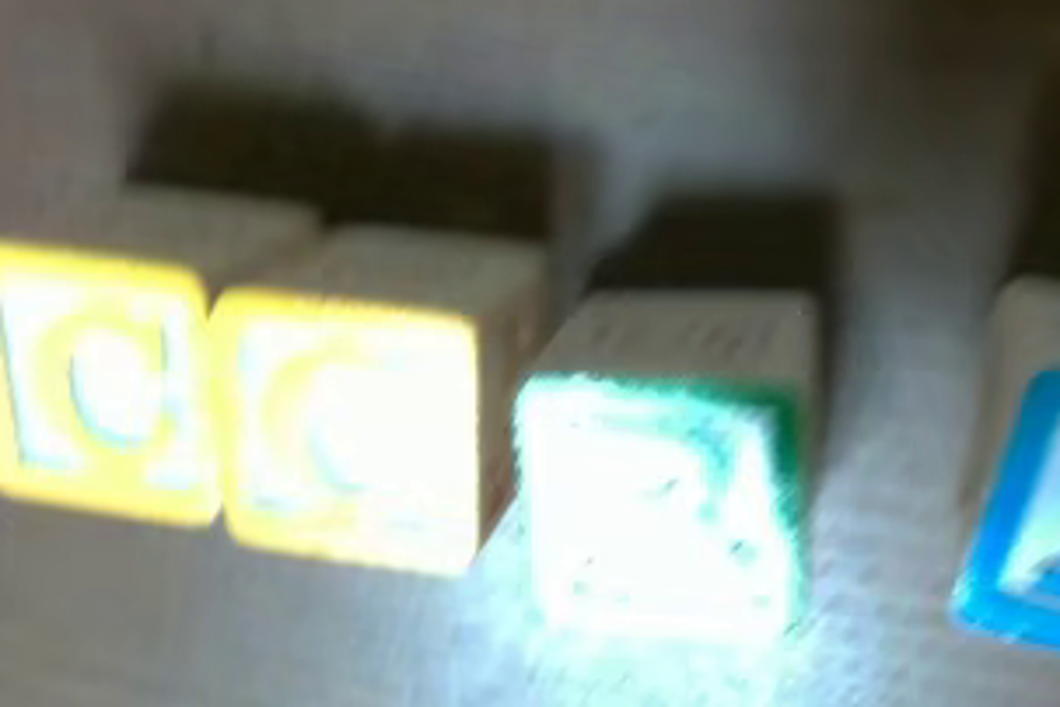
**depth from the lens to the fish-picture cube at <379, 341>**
The camera is separated from the fish-picture cube at <379, 341> by 11.7 cm.

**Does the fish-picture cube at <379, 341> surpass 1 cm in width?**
Yes

